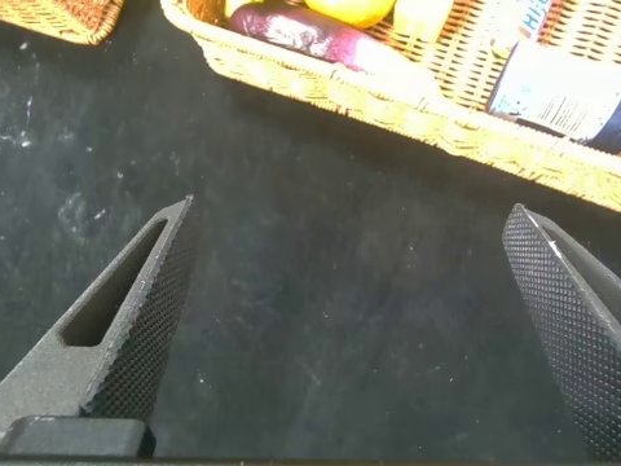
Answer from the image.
What's the depth to the point at x=199, y=302? Report lengths in centimeters.
=> 32.0 centimeters.
Depth of the point at x=527, y=255 from the viewer? Report lengths in centimeters.
=> 11.7 centimeters.
The point at x=16, y=291 or the point at x=597, y=146, farther from camera?
=> The point at x=16, y=291.
Please tell me the depth of the point at x=547, y=316 as seen from the camera. Report lengths in centimeters.
=> 10.3 centimeters.
Give me the depth of the point at x=421, y=443. Report lengths in centimeters.
=> 27.7 centimeters.
Can you estimate how far the point at x=547, y=316 is from the point at x=597, y=146? Report lengths in centimeters.
=> 18.3 centimeters.
Estimate the distance from the camera to the point at x=22, y=247. Report lengths in centimeters.
=> 35.8 centimeters.
